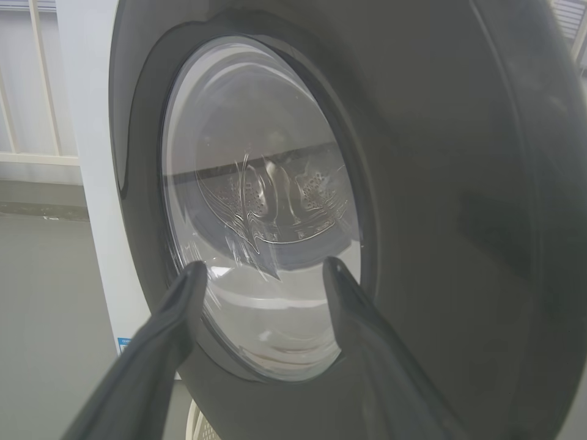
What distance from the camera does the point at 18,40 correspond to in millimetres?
1042

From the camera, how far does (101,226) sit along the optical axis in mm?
447

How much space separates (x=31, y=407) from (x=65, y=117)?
43.70 inches

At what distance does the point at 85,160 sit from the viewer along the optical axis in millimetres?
406

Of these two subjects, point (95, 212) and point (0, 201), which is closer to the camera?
point (95, 212)

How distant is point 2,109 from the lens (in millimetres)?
1110

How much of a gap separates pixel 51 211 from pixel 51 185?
19.0cm

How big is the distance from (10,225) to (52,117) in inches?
18.50

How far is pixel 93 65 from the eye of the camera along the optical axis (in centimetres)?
36.4

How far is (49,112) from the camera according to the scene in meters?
1.149

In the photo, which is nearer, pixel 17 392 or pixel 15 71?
pixel 17 392

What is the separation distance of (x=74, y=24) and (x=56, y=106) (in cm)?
107.8

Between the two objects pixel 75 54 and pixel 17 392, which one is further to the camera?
pixel 17 392

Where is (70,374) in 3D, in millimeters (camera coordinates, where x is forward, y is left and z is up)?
(591, 473, -330)

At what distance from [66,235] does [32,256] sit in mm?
167

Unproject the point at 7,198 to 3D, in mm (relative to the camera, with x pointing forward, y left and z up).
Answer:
(1203, 1228, 96)

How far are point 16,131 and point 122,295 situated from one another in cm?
117.9

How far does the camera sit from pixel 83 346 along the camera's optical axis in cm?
66.3

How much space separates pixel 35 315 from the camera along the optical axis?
72.7 cm

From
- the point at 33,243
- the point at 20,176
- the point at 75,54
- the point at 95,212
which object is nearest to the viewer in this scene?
the point at 75,54

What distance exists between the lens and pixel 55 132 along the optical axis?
1.186m

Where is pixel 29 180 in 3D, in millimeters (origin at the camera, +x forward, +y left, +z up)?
(1313, 1219, 185)

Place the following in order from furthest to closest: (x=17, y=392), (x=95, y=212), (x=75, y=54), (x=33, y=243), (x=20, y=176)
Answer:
1. (x=20, y=176)
2. (x=33, y=243)
3. (x=17, y=392)
4. (x=95, y=212)
5. (x=75, y=54)
